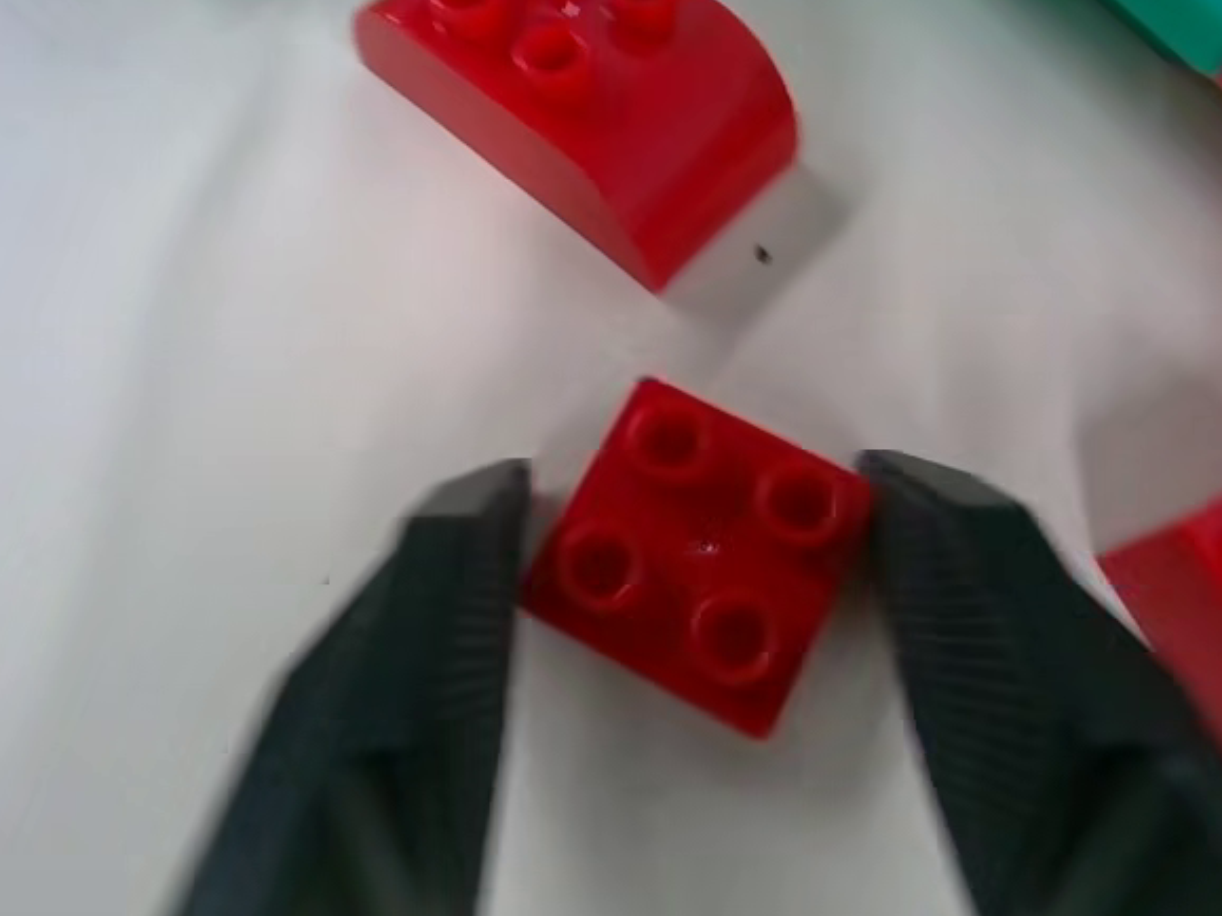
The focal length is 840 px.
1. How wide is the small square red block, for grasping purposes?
31 mm
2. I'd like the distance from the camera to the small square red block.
92 mm
